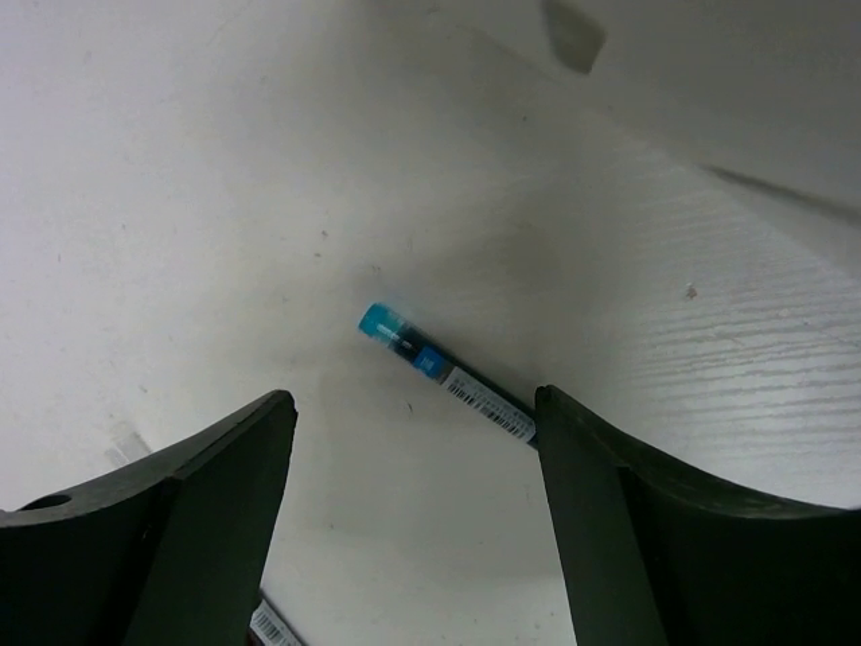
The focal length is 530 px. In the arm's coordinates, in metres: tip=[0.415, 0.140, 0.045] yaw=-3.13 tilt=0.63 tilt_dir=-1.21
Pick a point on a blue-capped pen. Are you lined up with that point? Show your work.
Blue-capped pen: pixel (451, 380)
Going straight down, the gripper lands at: (427, 377)
Offset right in the image ≈ 0.009 m
Offset up in the image ≈ 0.003 m
Image right, in the arm's axes = (cos(yaw), sin(yaw)) = (cos(-3.13), sin(-3.13)) = (-1.000, -0.012)
Image up, in the arm's axes = (-sin(yaw), cos(yaw)) = (0.012, -1.000)
Move = offset right · image right + offset up · image up = 0.009 · (-1.000, -0.012) + 0.003 · (0.012, -1.000) = (-0.009, -0.003) m
New position = tip + move = (0.415, 0.140) + (-0.009, -0.003) = (0.406, 0.137) m
Distance to move = √((-0.009)² + (-0.003)²) = 0.009 m
Lined up (within 0.02 m)? 0.009 < 0.02, so yes
